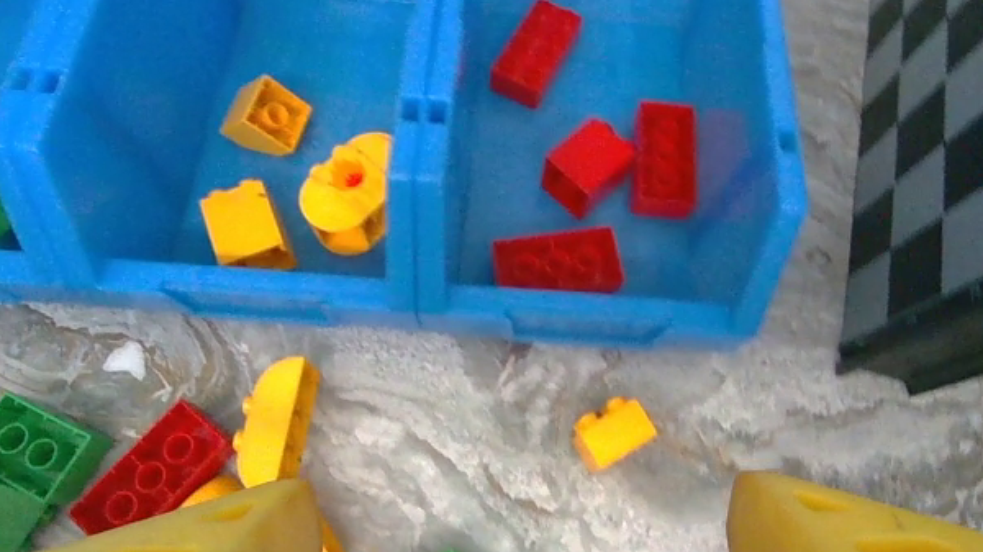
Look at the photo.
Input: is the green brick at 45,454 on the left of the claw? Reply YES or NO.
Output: YES
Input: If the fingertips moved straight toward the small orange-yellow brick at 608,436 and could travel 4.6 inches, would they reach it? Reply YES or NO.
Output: NO
